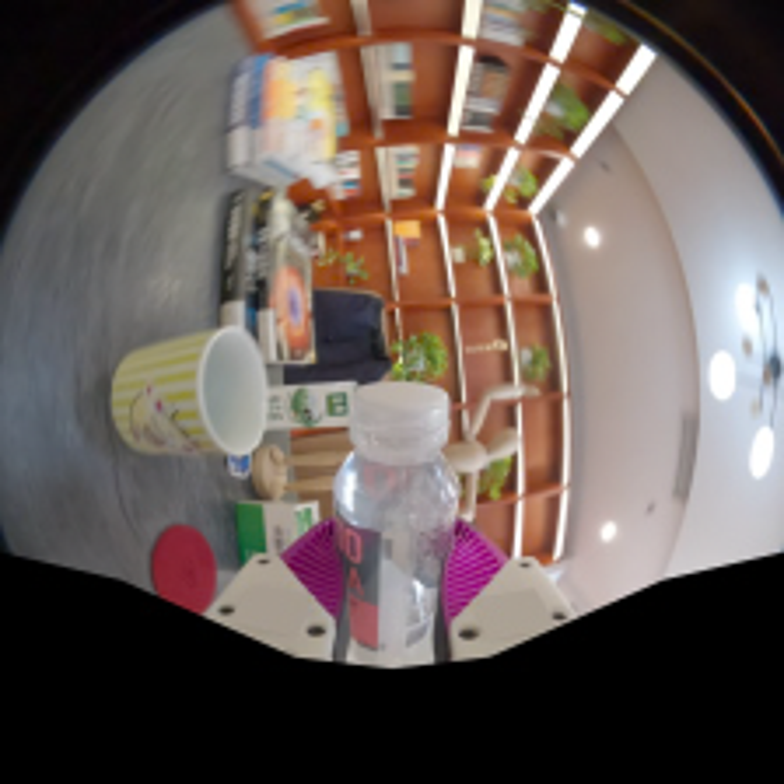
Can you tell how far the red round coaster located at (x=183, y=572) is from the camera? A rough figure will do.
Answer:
17 cm
